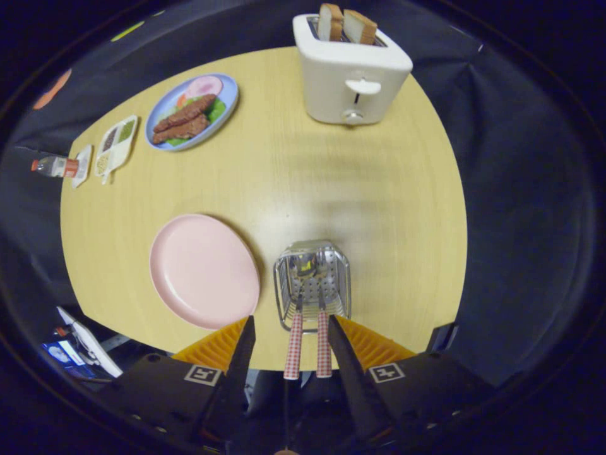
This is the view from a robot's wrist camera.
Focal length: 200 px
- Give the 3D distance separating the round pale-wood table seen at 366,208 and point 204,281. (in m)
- 0.283 m
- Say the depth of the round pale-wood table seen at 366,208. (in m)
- 0.284 m
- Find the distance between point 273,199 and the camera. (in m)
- 0.291 m
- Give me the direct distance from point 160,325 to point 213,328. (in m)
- 0.159 m
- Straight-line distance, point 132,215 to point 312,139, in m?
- 0.382 m
